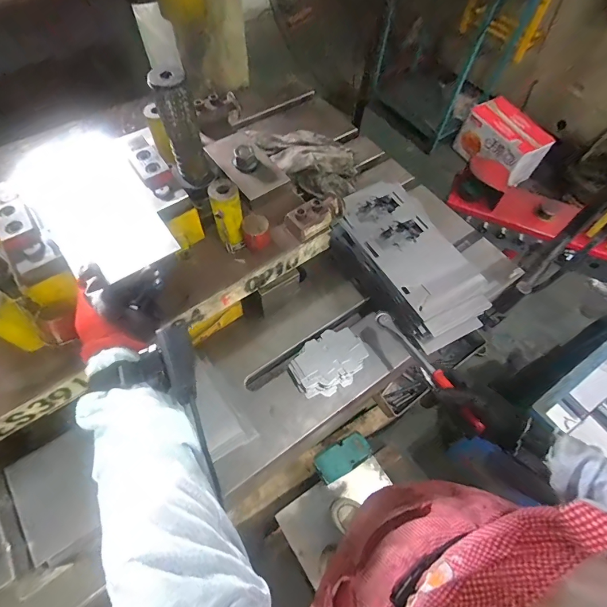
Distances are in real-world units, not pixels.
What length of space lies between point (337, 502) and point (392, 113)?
2440 mm

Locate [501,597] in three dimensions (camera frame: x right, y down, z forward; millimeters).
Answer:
(114, 169, 212)

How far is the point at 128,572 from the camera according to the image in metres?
0.24

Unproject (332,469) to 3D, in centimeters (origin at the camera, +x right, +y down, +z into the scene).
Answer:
(9.3, 53.4, 118.7)

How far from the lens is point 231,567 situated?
9.98 inches

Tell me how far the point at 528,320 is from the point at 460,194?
0.96m

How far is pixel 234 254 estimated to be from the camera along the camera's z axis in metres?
0.56

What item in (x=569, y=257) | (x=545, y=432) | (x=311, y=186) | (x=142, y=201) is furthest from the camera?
(x=569, y=257)

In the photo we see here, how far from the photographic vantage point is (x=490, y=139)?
2.25 meters

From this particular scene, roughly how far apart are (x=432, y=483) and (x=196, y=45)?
1021 millimetres

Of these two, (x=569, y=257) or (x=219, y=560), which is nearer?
(x=219, y=560)

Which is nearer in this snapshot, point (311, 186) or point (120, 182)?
point (120, 182)

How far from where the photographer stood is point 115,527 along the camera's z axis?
10.15 inches

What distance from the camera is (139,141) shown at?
55.1 centimetres

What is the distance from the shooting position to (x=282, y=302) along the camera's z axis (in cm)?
61.9

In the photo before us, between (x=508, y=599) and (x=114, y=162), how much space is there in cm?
61.2

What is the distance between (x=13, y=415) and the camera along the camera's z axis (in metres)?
0.45

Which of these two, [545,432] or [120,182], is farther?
[120,182]

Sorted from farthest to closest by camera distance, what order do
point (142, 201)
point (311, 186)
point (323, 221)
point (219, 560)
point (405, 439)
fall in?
point (405, 439)
point (311, 186)
point (323, 221)
point (142, 201)
point (219, 560)

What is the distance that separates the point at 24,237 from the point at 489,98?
277.2cm

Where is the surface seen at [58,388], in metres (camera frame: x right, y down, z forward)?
(-0.313, 0.108, 0.470)

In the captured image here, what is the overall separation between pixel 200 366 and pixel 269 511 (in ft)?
2.92

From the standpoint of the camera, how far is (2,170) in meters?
1.11
